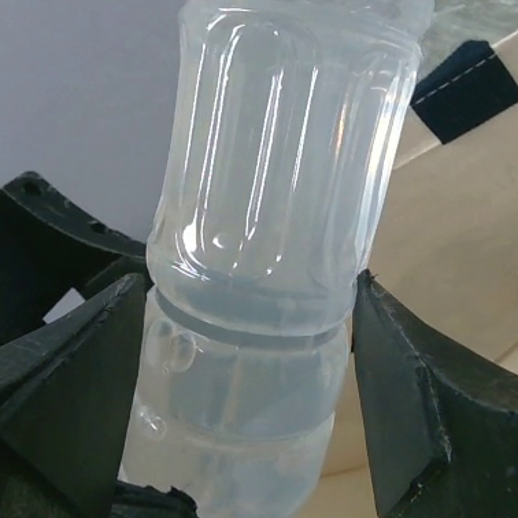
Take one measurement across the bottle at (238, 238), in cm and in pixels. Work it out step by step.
Actual span ≈ 5.6 cm
Edge pixels: (154, 218), (362, 268)
Apparent span = √((362 - 154)² + (268 - 218)²) = 214 px
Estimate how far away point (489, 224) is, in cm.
29.1
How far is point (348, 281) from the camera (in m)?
0.141
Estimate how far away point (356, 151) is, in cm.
13.2
